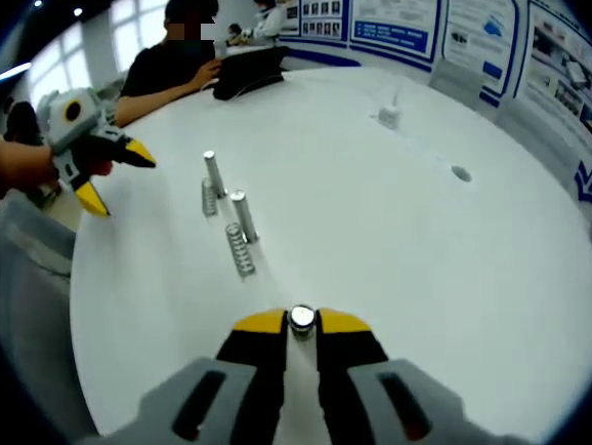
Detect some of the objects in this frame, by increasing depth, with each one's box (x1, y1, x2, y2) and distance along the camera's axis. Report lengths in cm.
1. metal spring: [225, 222, 255, 278]; 18.0 cm
2. metal spring: [202, 177, 217, 216]; 22.5 cm
3. white power adapter: [378, 106, 400, 130]; 34.5 cm
4. gray chair: [429, 59, 484, 110]; 111.5 cm

